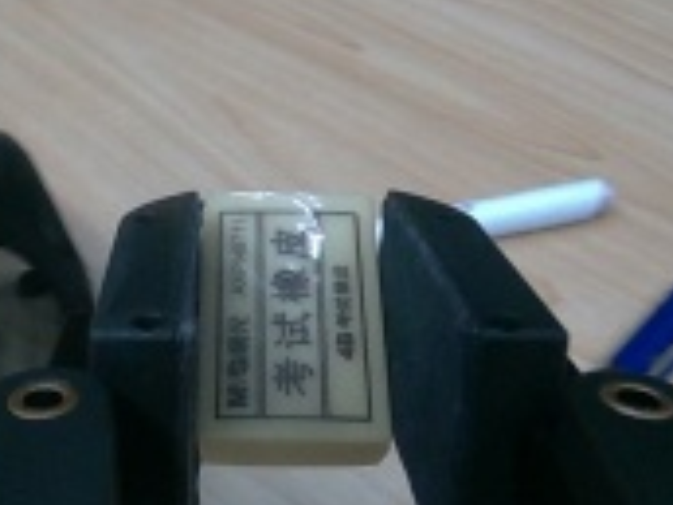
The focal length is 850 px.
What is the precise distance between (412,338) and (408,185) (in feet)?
0.682

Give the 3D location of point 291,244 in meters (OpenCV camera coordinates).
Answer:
(-0.006, -0.001, 0.105)

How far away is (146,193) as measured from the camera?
28.8 cm

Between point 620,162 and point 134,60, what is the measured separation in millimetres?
183

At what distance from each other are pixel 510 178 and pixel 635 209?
40 mm

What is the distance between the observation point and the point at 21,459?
62mm

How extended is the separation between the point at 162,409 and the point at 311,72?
267 mm

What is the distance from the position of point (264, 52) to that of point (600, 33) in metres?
0.132

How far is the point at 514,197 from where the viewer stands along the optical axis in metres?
0.279

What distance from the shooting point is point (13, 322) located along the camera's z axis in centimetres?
25.0

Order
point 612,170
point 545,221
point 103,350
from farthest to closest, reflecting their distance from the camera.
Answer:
point 612,170 > point 545,221 > point 103,350

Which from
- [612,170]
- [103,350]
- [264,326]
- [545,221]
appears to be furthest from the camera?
[612,170]

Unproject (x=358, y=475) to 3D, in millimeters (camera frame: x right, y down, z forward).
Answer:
(5, 59, 230)

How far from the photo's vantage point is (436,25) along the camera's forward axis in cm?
35.0

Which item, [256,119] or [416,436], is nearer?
[416,436]

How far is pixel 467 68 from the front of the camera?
33.5 centimetres

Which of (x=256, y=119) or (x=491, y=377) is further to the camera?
(x=256, y=119)

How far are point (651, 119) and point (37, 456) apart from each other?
29.7 cm

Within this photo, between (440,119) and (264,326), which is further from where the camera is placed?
(440,119)

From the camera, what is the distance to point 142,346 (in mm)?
74

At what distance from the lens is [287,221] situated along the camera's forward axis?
0.107 m

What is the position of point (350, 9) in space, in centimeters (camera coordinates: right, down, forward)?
(0.5, -10.1, 35.5)

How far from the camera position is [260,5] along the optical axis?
1.162 feet
